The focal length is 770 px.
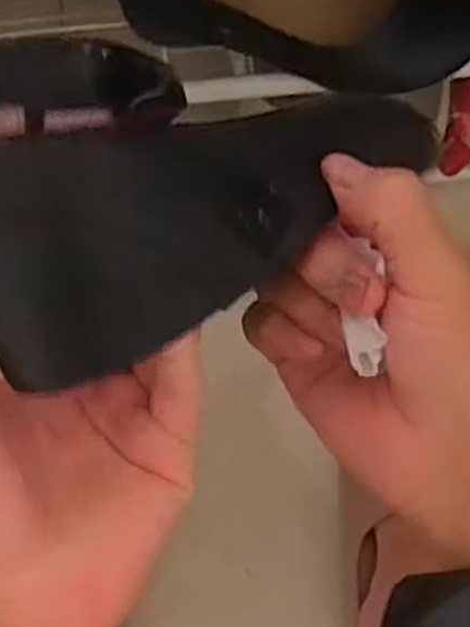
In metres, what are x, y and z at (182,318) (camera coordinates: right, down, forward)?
(-0.016, 0.002, 0.232)

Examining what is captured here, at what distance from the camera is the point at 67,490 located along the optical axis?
0.809 ft

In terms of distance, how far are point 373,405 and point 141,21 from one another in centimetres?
37.6

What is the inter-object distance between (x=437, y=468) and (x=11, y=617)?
0.146 meters

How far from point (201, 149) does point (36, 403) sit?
10.2 centimetres

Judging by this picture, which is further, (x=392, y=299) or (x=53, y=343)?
(x=392, y=299)

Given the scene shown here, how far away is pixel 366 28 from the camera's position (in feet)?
1.800

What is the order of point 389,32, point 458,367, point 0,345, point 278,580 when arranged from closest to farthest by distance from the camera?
point 0,345, point 458,367, point 389,32, point 278,580

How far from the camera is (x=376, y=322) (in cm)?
26.1

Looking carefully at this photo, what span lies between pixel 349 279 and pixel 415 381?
0.132 feet

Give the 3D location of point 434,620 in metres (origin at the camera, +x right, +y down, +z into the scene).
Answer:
(0.060, 0.091, 0.224)

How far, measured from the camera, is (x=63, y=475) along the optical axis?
25.1 cm

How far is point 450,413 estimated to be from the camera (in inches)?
10.02

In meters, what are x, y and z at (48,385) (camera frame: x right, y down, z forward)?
(-0.055, 0.021, 0.225)

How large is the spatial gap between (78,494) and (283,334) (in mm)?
97

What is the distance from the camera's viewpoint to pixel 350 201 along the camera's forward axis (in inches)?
10.30

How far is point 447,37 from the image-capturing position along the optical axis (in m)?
0.564

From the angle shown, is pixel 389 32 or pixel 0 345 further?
pixel 389 32

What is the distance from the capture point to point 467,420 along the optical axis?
253 mm

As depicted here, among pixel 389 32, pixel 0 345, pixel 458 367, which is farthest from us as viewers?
pixel 389 32

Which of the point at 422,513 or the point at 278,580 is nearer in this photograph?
the point at 422,513

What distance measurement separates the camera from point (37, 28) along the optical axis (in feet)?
2.888

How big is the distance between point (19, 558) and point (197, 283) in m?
0.097
